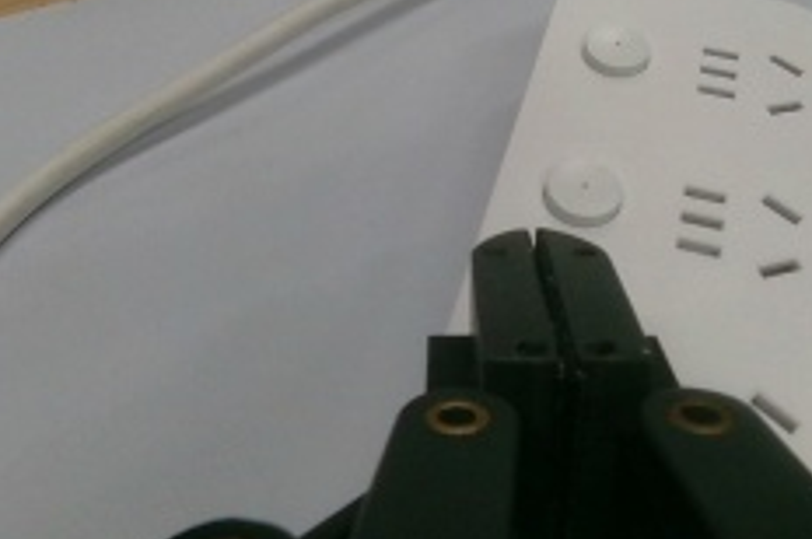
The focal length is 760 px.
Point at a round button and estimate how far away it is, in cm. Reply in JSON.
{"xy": [582, 187], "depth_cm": 14.1}
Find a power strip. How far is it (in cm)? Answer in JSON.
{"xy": [680, 152], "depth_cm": 14.9}
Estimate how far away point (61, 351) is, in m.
0.155
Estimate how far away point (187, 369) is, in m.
0.154
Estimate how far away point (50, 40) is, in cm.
21.1
